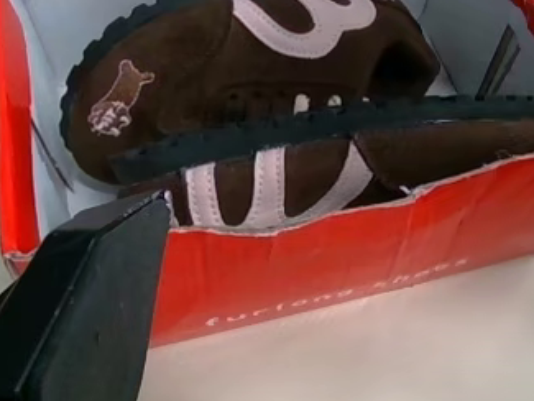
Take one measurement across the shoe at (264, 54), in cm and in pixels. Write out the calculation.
True size ≈ 15.1 cm
Edge pixels: (62, 111), (410, 14)
Size in the image = sqrt((410 - 62)^2 + (111 - 14)^2) = 361 px
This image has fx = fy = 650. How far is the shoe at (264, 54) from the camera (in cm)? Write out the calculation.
Distance = focal length * true size / size in the image = 650 * 15.1 / 361 = 27.2 cm
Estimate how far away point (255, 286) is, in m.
0.22
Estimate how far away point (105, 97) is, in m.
0.25
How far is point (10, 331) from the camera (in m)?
0.06
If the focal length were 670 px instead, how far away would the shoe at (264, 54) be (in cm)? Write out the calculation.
Distance = focal length * true size / size in the image = 670 * 15.1 / 361 = 28.0 cm
